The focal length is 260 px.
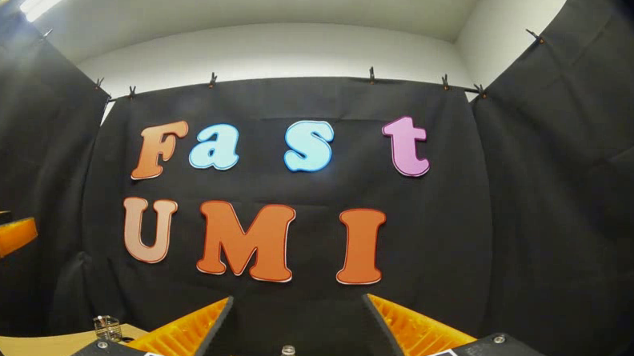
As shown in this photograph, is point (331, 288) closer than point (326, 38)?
Yes

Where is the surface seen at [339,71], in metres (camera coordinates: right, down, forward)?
(0.178, -0.917, 1.788)

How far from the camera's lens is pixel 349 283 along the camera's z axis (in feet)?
2.104

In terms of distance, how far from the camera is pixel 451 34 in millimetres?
1943

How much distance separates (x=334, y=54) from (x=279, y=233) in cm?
177.6

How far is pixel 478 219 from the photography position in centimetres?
70.5

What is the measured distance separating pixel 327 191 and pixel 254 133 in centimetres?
31.9

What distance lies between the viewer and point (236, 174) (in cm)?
75.9

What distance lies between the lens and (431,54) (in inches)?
75.52

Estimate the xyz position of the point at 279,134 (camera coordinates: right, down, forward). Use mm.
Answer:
(-117, -159, 795)

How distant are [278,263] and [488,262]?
0.679 metres

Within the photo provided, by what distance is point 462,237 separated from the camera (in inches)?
27.07

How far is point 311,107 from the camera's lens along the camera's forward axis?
82.9 centimetres

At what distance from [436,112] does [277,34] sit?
1777mm

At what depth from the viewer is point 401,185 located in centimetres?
73.3

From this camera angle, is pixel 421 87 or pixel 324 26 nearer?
pixel 421 87

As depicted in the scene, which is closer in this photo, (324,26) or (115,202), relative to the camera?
(115,202)

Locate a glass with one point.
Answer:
[106,327]
